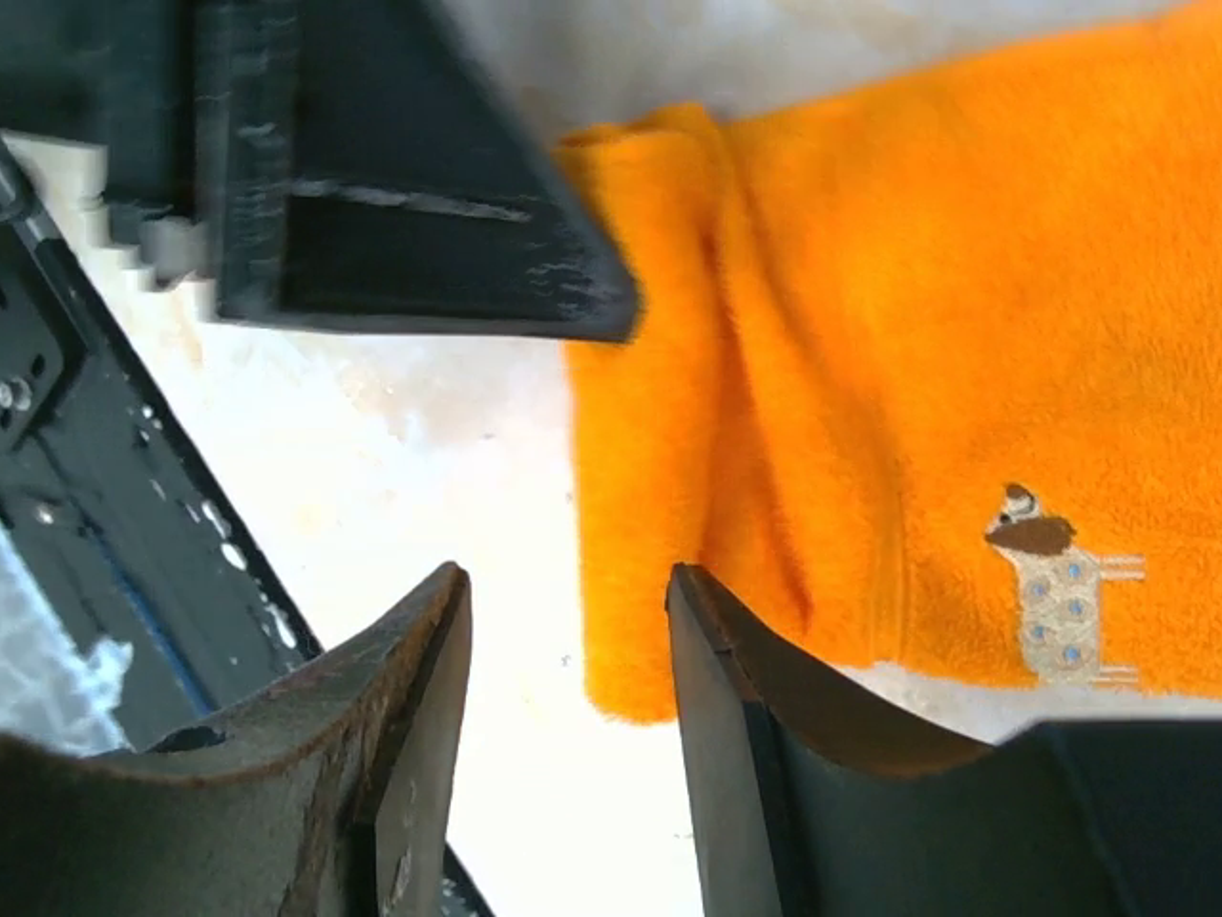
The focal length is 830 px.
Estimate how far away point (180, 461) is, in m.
0.305
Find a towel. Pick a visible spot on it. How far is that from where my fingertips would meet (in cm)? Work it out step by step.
Where the fingertips would meet: pixel (574, 578), depth ≈ 14.9 cm
Towel: pixel (997, 402), depth ≈ 17.0 cm
Ahead = object depth − fingertip depth = 17.0 − 14.9 = 2.1 cm
Right of the fingertips ≈ 8.7 cm
Down from the fingertips ≈ -3.3 cm
Total distance = √(ahead² + right² + down²) = √(2.1² + 8.7² + (-3.3)²) = 9.5 cm
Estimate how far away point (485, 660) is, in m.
0.260
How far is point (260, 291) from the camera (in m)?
0.135
